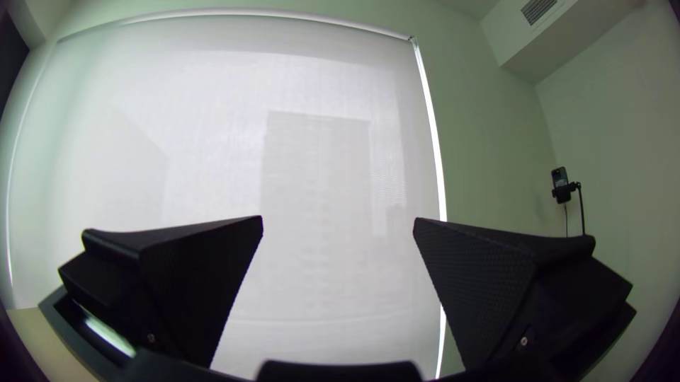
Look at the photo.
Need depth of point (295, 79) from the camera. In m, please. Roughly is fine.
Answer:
0.68 m
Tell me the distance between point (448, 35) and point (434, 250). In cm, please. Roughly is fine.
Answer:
116 cm
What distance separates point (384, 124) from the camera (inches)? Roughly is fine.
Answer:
28 in
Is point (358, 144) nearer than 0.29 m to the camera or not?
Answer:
no
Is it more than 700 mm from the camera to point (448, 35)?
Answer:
yes
